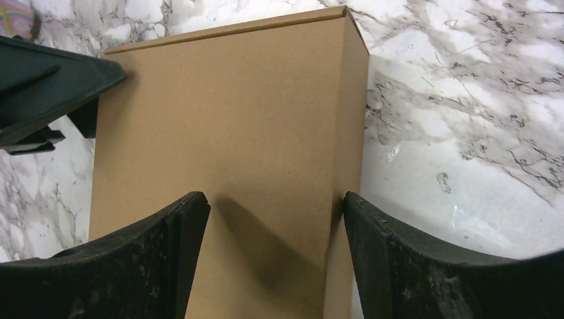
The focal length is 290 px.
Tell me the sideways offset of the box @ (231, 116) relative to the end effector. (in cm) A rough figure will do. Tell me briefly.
2 centimetres left or so.
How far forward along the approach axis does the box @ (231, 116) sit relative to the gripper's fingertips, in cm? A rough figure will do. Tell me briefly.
4 centimetres forward.
